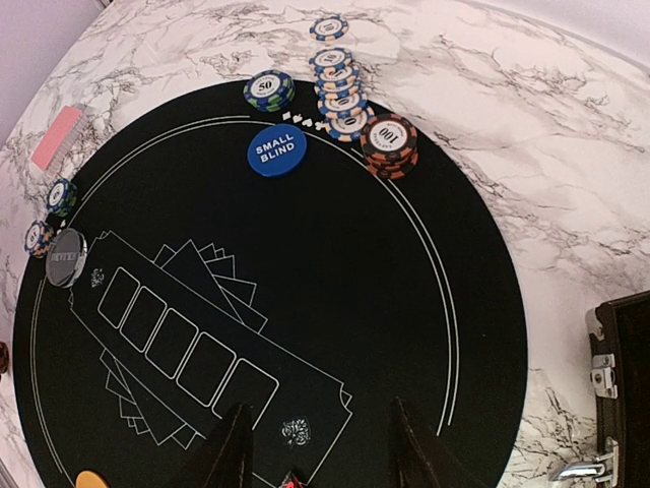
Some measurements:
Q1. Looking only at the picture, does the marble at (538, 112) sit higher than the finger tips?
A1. yes

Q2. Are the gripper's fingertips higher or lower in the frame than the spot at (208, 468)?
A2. higher

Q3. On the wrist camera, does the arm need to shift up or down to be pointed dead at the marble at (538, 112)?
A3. up

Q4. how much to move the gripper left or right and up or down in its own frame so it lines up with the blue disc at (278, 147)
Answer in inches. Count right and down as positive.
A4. (-1.2, -1.4)

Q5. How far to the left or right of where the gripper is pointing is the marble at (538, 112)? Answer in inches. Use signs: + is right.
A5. 7.2

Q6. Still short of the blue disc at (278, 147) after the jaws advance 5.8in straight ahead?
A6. yes

